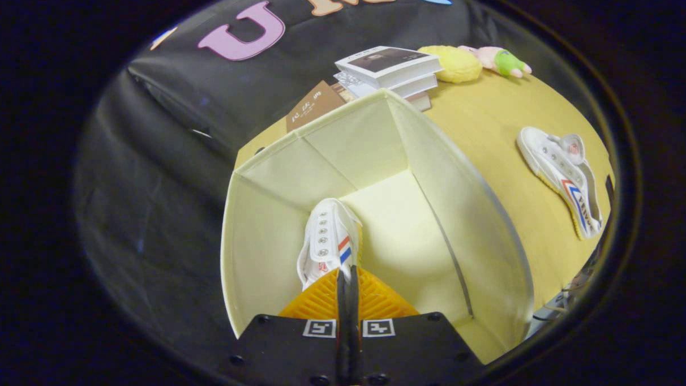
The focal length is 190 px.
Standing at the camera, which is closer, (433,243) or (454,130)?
(433,243)

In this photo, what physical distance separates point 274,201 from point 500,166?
34.3 centimetres

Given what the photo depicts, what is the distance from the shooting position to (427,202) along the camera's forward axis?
226mm

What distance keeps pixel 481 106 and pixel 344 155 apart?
1.118 feet

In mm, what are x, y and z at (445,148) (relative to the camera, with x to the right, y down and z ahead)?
(60, -31, 96)

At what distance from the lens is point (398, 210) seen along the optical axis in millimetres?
241

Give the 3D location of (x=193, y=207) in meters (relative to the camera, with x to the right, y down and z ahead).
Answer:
(-0.569, 0.058, 0.531)

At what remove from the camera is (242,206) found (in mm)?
190

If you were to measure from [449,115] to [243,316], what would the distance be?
18.45 inches

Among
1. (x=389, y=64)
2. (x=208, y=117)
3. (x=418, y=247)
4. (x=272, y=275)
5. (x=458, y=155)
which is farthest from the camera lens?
(x=208, y=117)

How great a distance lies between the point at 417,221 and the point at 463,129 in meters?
0.22

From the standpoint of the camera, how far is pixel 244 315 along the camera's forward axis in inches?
4.49

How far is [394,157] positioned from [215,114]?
0.82m

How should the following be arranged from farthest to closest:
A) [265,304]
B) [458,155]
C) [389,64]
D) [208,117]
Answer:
[208,117] → [389,64] → [265,304] → [458,155]

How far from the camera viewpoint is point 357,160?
23.2cm

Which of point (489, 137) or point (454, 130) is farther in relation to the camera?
point (454, 130)

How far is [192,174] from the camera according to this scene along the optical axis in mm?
566

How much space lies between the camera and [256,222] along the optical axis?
199 millimetres

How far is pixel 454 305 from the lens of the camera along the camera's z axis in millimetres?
149

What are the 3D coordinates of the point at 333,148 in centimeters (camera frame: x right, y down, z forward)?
(-1.2, -5.9, 20.8)

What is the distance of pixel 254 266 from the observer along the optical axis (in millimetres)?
164

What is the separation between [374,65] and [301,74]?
46.6 cm
